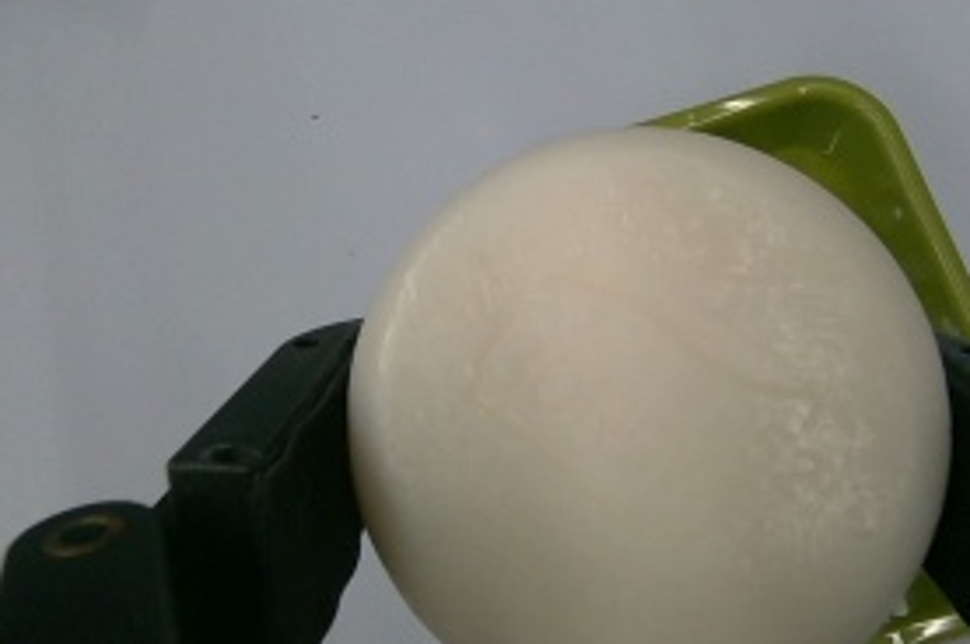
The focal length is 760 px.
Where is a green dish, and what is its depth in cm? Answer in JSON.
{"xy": [814, 120], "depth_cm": 19.0}
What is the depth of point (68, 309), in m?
0.216
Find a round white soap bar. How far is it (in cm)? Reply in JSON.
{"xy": [653, 411], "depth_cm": 7.1}
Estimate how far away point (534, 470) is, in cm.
7.2
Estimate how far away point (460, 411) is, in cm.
7.4
